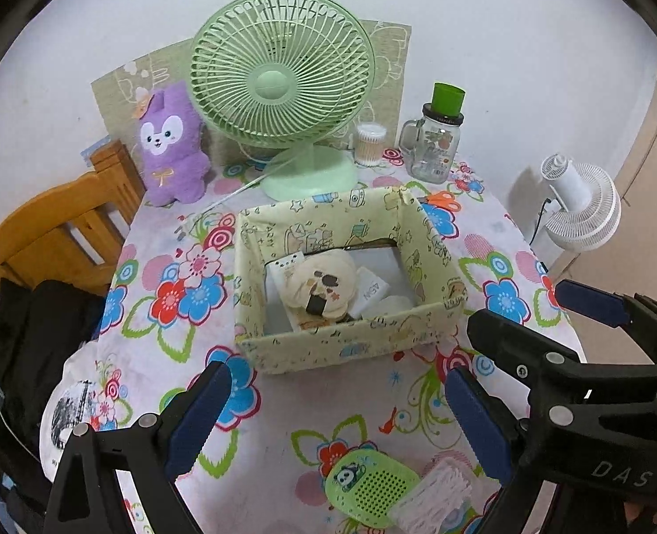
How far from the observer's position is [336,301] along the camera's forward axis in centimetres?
27.1

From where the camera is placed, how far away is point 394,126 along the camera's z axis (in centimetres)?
51.4

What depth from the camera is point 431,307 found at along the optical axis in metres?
0.204

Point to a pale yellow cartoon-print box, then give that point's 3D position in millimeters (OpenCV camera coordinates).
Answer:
(347,346), at (16, 67, 221)

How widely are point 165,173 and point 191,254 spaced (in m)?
0.161

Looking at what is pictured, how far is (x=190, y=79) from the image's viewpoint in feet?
0.752

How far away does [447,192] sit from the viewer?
455 mm

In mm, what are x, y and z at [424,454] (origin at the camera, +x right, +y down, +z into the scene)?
(96, 185, 212)

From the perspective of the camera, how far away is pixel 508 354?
7.7cm

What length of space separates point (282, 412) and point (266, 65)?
1.153 feet

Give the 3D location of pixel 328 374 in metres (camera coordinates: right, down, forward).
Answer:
(-0.001, 0.112, 0.268)

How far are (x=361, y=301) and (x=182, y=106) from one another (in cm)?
41.9

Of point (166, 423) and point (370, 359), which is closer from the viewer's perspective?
point (166, 423)

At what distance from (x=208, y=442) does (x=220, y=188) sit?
417mm

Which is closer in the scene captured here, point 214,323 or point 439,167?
point 214,323

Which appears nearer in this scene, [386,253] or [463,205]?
[386,253]

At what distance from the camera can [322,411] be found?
0.244m

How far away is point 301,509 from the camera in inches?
7.17

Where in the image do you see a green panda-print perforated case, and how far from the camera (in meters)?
(369, 479), 0.195 meters
